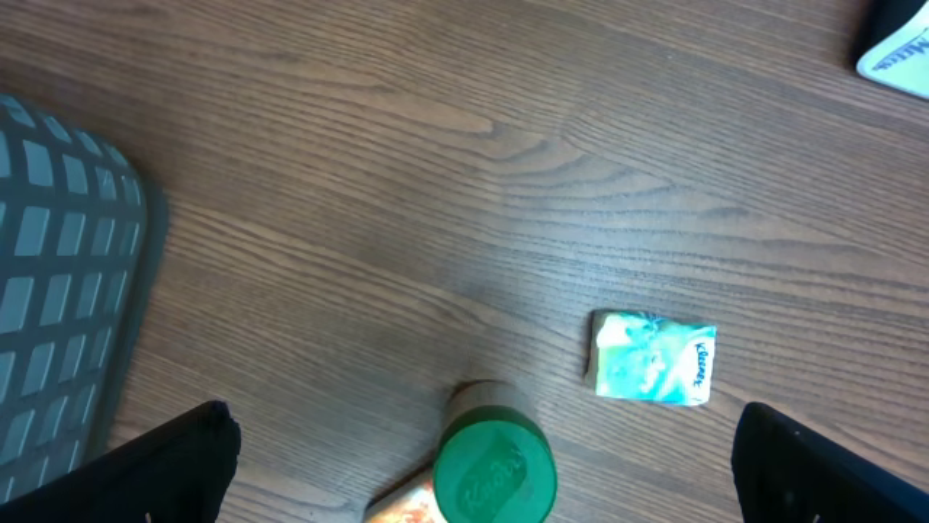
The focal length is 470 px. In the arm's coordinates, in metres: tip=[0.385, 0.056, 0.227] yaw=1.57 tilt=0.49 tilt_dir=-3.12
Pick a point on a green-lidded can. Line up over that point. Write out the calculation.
Green-lidded can: at (495, 468)
Spot straight below the gripper: (468, 321)
Offset right in the picture ≈ 0.015 m
Offset up in the picture ≈ -0.066 m
Picture right, in the arm's axes = (cos(yaw), sin(yaw)) = (cos(1.57), sin(1.57)) = (0.001, 1.000)
Picture up, in the arm's axes = (-sin(yaw), cos(yaw)) = (-1.000, 0.001)
Move = offset right * picture right + offset up * picture up = 0.015 * (0.001, 1.000) + (-0.066) * (-1.000, 0.001) = (0.066, 0.015) m
New position = tip + move = (0.385, 0.056) + (0.066, 0.015) = (0.451, 0.071) m
Length of the move = sqrt(0.066^2 + 0.015^2) = 0.068 m
Lined up to begin with (within 0.02 m)? 0.068 >= 0.02, so no
